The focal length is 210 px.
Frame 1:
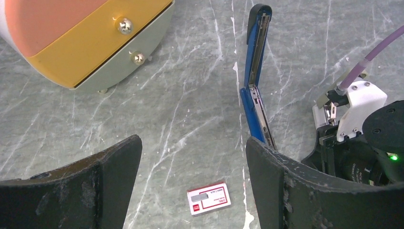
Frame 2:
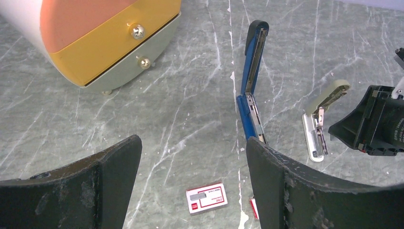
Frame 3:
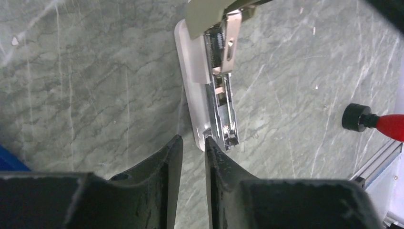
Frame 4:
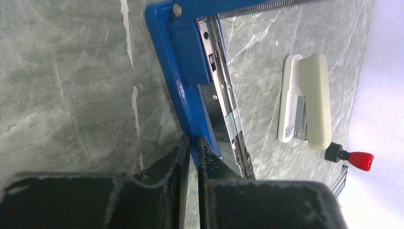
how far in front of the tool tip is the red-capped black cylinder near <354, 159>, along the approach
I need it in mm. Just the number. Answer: 109
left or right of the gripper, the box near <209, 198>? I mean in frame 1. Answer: right
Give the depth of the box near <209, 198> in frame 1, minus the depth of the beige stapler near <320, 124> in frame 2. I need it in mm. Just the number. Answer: -75
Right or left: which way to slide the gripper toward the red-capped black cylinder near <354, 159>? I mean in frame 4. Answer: right
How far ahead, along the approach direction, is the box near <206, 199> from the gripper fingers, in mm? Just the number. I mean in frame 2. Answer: 33
